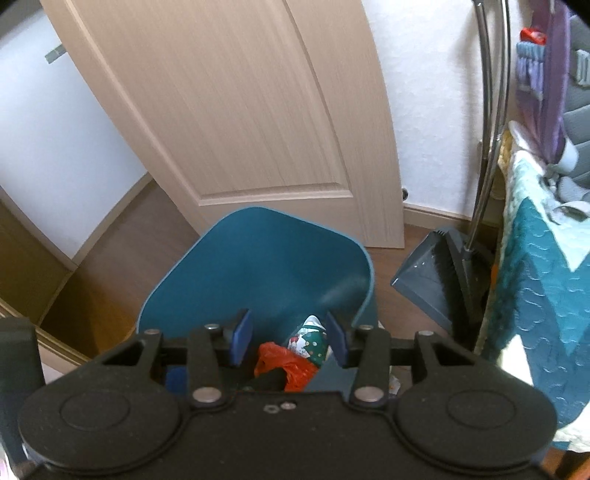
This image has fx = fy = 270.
Could you check which is nearer to the camera, the point at 437,201 or the point at 60,209? -> The point at 437,201.
In terms of depth, which comes first from the camera: the point at 410,161 or the point at 246,262? -> The point at 246,262.
Please report the distance between the lens and the point at 277,309. -> Around 432 mm.
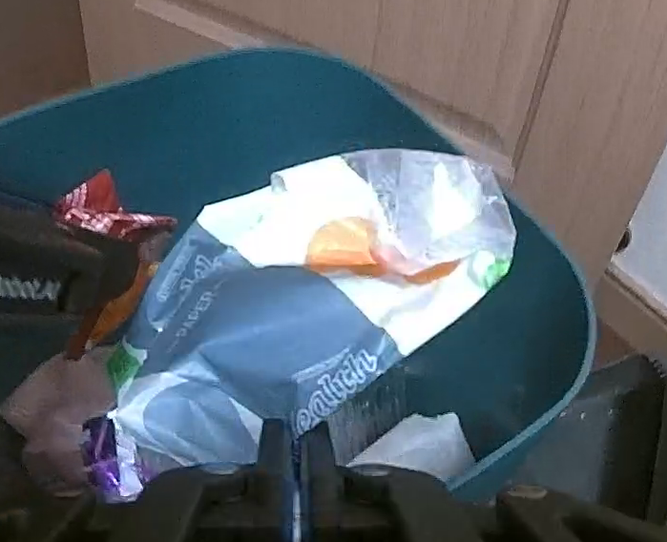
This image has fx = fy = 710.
Could you check which is nearer to the camera, the point at 485,109 or the point at 483,358? -> The point at 483,358.
In terms of depth, which comes first from the camera: the point at 382,529 or the point at 219,118? -> The point at 382,529.
Please report the distance between the lens and the point at 606,222. -> Around 622 mm.
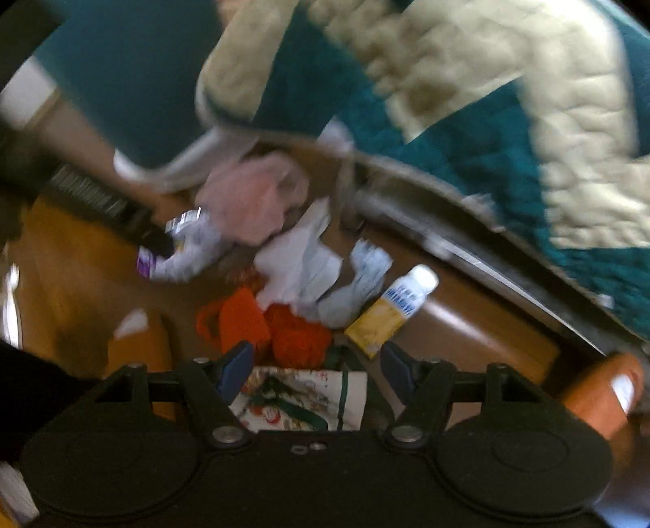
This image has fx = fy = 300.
Could you check which is nearer to the camera, the point at 110,274 or the point at 429,243? -> The point at 429,243.
In terms of depth, which comes first from the camera: the point at 302,373 or the point at 328,184? -> The point at 302,373.
Please report the distance between the lens and the point at 184,172. -> Around 343 mm.
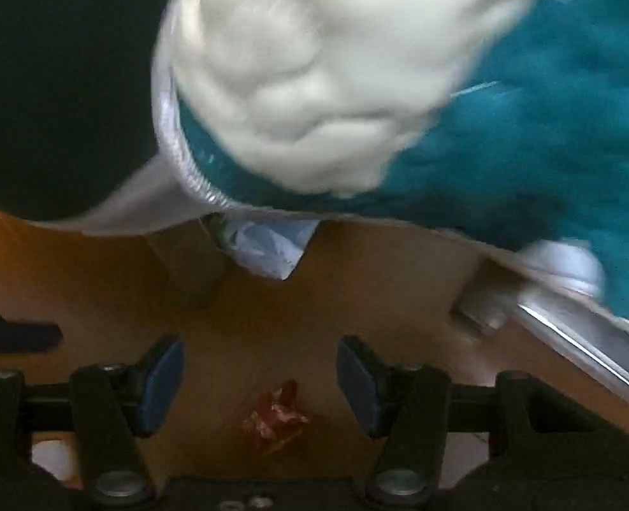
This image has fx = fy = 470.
Could you check which is nearer to the camera, the point at 363,454 or the point at 41,416? -> The point at 41,416.
In terms of depth, which comes first from the camera: the point at 36,262 or the point at 18,397? -> The point at 18,397.
Please report the distance between the lens and the point at 569,305. -> Around 247 mm.
